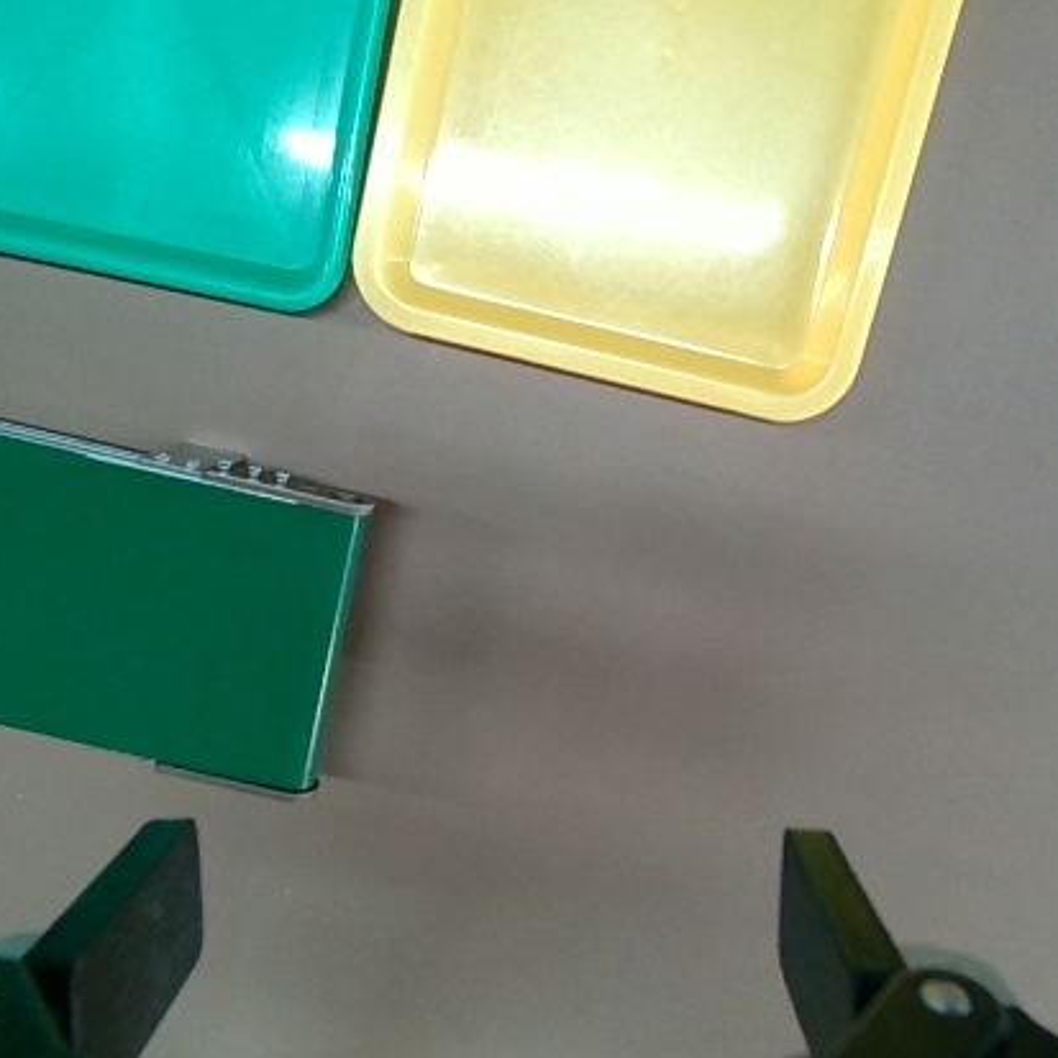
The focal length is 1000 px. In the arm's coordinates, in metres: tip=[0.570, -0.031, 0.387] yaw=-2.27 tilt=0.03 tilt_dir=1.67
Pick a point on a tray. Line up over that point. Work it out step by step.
Tray: pixel (664, 78)
Spot straight below the gripper: (554, 501)
Offset right in the picture ≈ 0.060 m
Offset up in the picture ≈ 0.223 m
Picture right, in the arm's axes = (cos(yaw), sin(yaw)) = (cos(-2.27), sin(-2.27)) = (-0.644, -0.765)
Picture up, in the arm's axes = (-sin(yaw), cos(yaw)) = (0.765, -0.644)
Move = offset right · picture right + offset up · picture up = 0.060 · (-0.644, -0.765) + 0.223 · (0.765, -0.644) = (0.132, -0.190) m
Goal = tip + move = (0.570, -0.031) + (0.132, -0.190) = (0.702, -0.221) m
Length of the move = √(0.132² + (-0.190)²) = 0.231 m
Lined up before moving (within 0.02 m)? 0.231 ≥ 0.02, so no
